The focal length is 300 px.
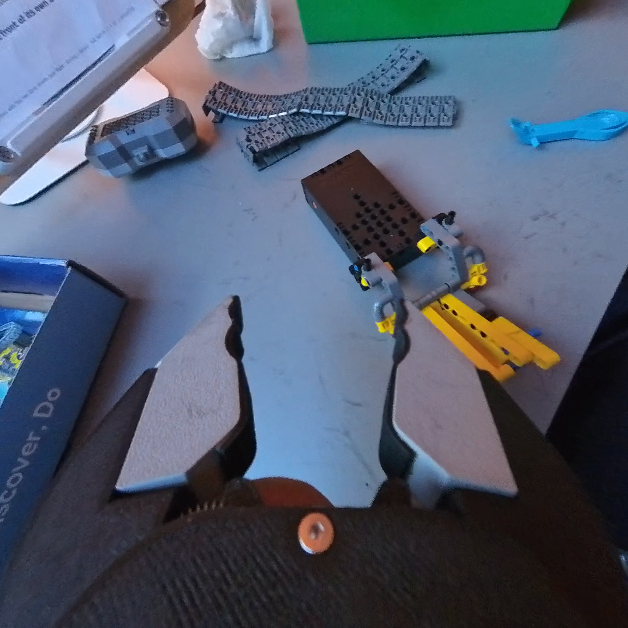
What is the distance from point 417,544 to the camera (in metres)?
0.046

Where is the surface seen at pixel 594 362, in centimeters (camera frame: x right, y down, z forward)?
(20.4, 3.6, 21.0)

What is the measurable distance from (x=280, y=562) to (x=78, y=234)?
0.369m

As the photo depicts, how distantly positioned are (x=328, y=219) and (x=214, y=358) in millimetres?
173

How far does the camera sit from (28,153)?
0.847ft

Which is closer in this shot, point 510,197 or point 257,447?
point 257,447

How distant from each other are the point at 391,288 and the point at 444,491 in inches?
5.60

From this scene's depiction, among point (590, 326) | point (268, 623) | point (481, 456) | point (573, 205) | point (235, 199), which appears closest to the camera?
point (268, 623)

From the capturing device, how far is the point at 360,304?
22.7 centimetres

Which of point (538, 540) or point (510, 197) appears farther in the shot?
point (510, 197)

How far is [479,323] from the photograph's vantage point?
182mm

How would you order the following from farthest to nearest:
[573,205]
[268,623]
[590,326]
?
[573,205], [590,326], [268,623]

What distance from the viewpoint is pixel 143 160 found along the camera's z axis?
29.9cm

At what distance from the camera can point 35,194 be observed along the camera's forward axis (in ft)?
1.104

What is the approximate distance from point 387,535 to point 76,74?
0.395 meters

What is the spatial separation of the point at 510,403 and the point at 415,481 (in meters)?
0.034

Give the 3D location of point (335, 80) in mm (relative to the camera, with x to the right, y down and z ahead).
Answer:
(25, -254, 335)

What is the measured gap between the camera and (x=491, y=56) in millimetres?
309

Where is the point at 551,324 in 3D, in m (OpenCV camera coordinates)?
(0.162, 0.007, 0.198)

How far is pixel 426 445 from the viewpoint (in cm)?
6.6

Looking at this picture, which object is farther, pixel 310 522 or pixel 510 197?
pixel 510 197

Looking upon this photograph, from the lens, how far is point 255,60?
14.75 inches

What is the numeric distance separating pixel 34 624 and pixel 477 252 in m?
0.234
